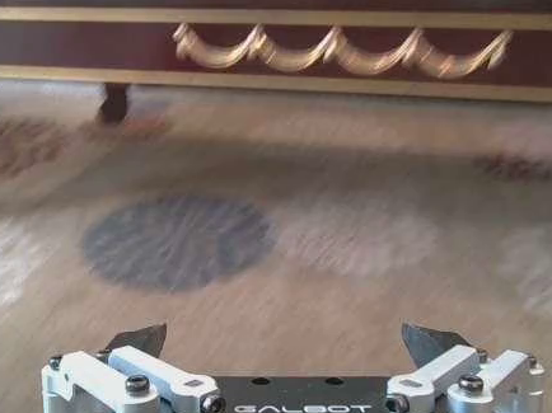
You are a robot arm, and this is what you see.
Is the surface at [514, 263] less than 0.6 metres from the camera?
No
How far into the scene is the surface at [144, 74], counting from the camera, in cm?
Around 77.7 centimetres
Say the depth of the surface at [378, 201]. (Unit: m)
Around 1.103 metres
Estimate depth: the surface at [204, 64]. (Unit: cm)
Around 75.1 centimetres
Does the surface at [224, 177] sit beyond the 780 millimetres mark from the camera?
Yes
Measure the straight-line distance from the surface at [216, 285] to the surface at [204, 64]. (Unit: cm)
Around 34.9 centimetres
